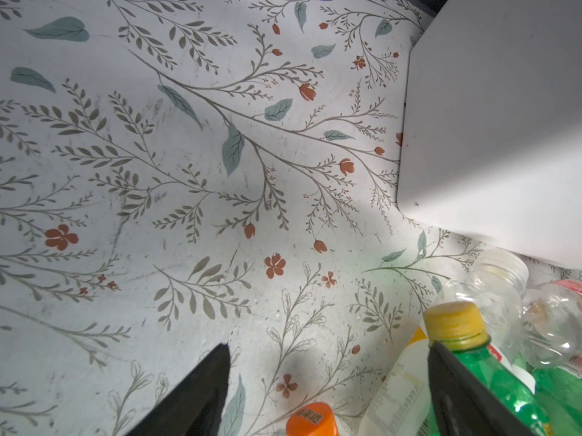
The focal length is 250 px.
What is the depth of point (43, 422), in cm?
13.0
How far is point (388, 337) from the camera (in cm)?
20.9
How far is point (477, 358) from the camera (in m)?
0.127
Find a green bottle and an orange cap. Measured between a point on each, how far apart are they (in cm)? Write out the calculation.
Green bottle: pixel (455, 324), depth ~ 12.9 cm
Orange cap: pixel (311, 421), depth ~ 14.5 cm
Difference in the image plane ~ 9.7 cm
Depth difference = 14.5 - 12.9 = 1.6 cm
Straight-line distance = sqrt(difference in the image plane**2 + depth difference**2) = sqrt(9.7**2 + 1.6**2) = 9.8 cm
